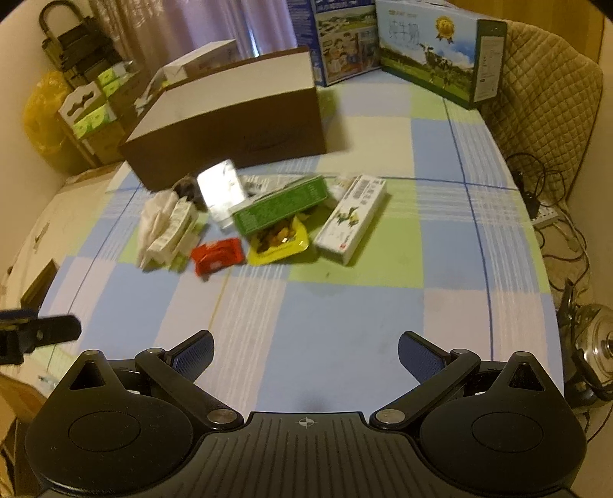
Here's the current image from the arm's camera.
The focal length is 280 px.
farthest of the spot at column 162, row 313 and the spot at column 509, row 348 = The spot at column 162, row 313
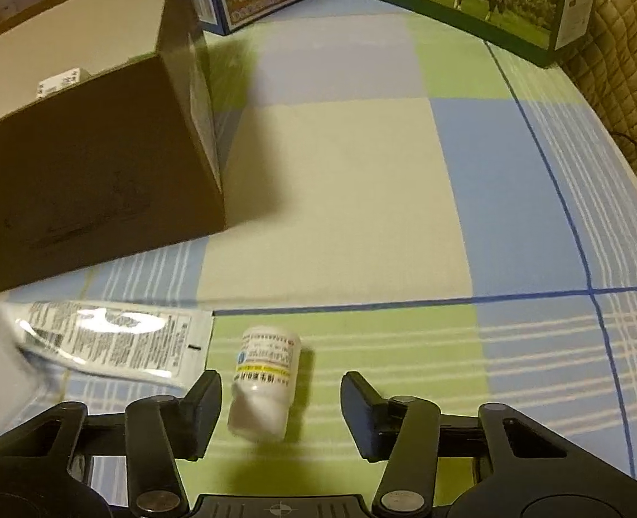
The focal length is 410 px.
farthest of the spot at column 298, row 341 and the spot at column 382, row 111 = The spot at column 382, row 111
